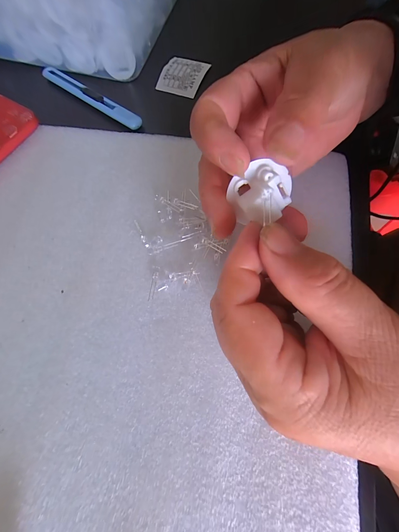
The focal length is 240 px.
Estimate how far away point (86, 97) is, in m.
0.233
